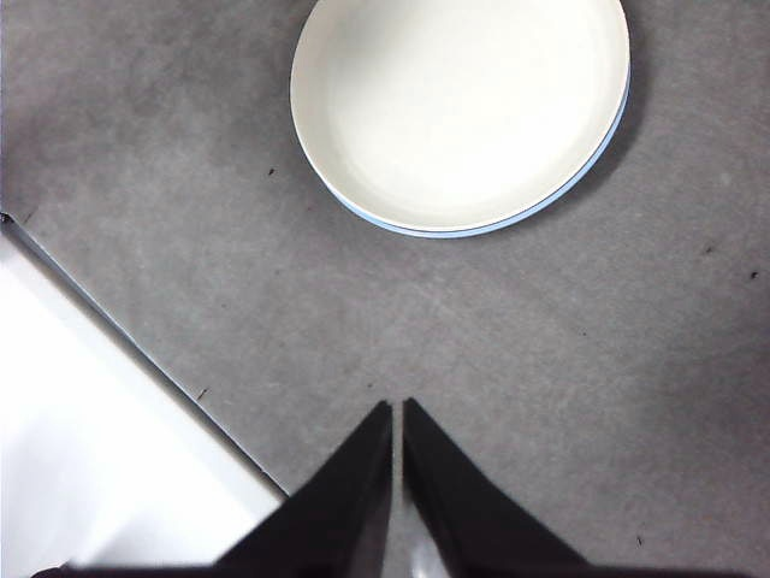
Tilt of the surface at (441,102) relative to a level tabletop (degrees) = 1
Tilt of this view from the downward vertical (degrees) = 22
